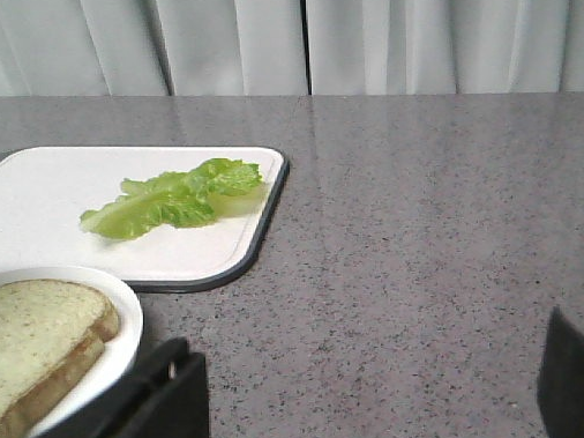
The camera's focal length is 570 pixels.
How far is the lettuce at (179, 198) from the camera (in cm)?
46.3
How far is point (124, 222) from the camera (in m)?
0.477
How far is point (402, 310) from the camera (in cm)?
40.0
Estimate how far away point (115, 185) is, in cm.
56.4
